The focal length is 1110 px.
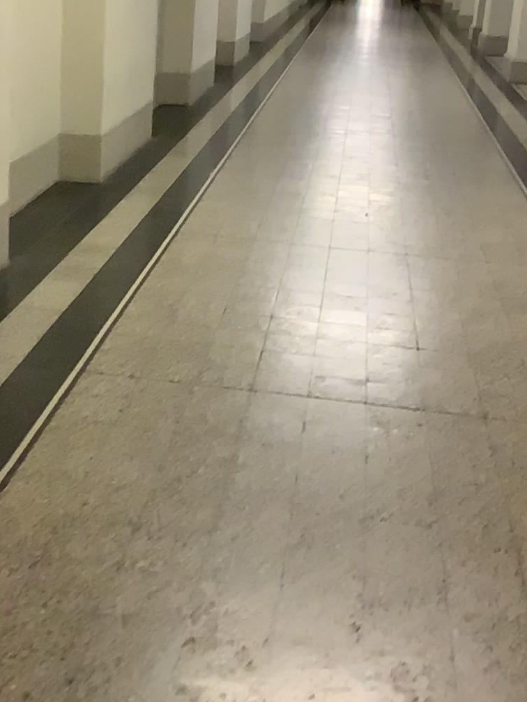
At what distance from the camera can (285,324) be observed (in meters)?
4.56

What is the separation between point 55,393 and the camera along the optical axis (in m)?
3.78

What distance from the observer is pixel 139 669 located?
2.46m

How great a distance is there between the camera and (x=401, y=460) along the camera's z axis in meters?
3.52

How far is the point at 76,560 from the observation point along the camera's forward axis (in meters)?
2.83

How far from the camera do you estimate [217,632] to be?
260cm

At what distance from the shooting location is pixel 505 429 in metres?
3.80

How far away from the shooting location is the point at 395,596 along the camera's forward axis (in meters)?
2.81

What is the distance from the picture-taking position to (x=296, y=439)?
142 inches
